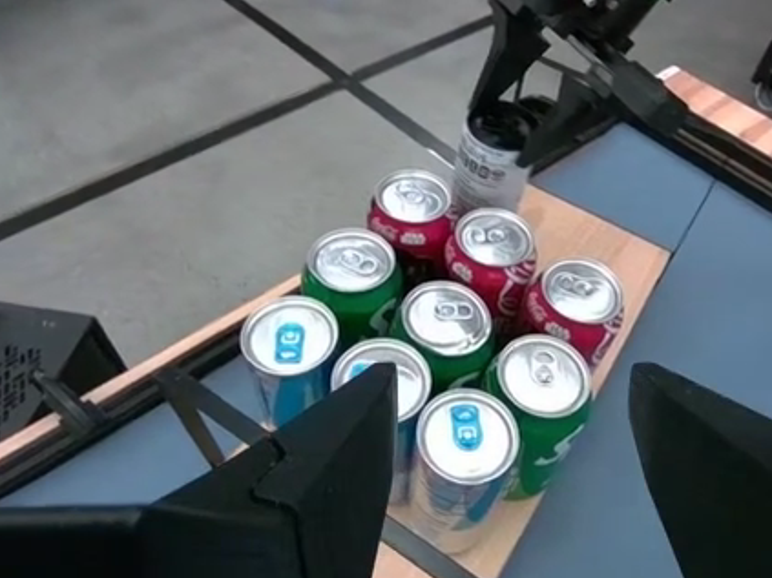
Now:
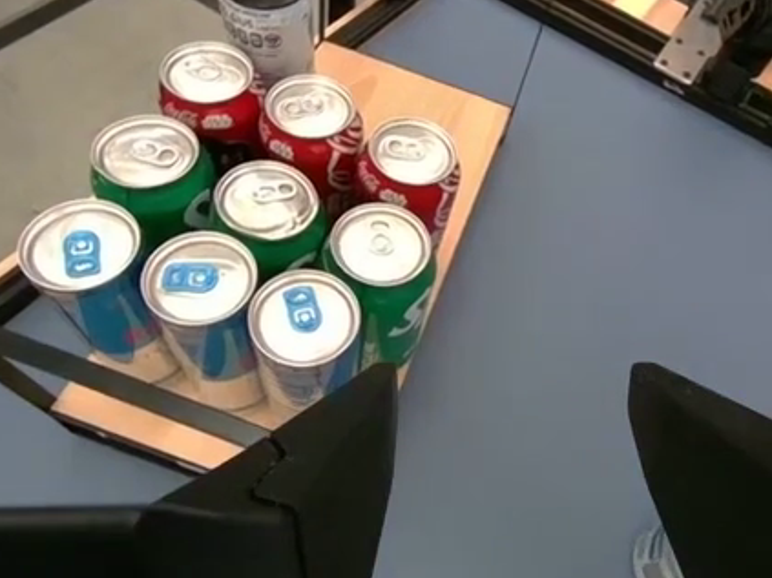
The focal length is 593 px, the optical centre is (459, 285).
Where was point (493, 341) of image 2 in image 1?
[627, 486]
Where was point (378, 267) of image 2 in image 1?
[539, 397]
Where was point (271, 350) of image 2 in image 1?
[432, 461]
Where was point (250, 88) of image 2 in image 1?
[447, 213]
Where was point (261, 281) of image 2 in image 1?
[433, 394]
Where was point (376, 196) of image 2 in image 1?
[542, 327]
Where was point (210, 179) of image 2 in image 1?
[398, 290]
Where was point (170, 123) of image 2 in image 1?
[374, 237]
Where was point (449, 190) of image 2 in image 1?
[612, 331]
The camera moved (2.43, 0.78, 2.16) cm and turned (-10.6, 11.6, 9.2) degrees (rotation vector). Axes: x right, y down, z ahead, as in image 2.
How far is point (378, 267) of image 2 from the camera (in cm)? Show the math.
Same point in image 1: (539, 397)
Lens distortion: small
Corrected for the turn = (539, 397) rotated by (10.6, -11.6, -9.2) degrees = (426, 281)
Disparity in x = 426 - 378 = 48 px
Pixels from centre = 426 - 459 = -33 px
Depth = (focal length × move right - pixels from centre × move ahead) / disparity = (593 × 2.43 - (-33) × 2.16) / 48 = (1440.99 - (-71.28)) / 48 = 1512.27 / 48 = 31.5 cm
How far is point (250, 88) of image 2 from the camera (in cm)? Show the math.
Same point in image 1: (447, 213)
Lens distortion: small
Corrected for the turn = (447, 213) rotated by (10.6, -11.6, -9.2) degrees = (300, 107)
Disparity in x = 300 - 250 = 50 px
Pixels from centre = 300 - 459 = -159 px
Depth = (focal length × move right - pixels from centre × move ahead) / disparity = (593 × 2.43 - (-159) × 2.16) / 50 = (1440.99 - (-343.44)) / 50 = 1784.43 / 50 = 35.7 cm
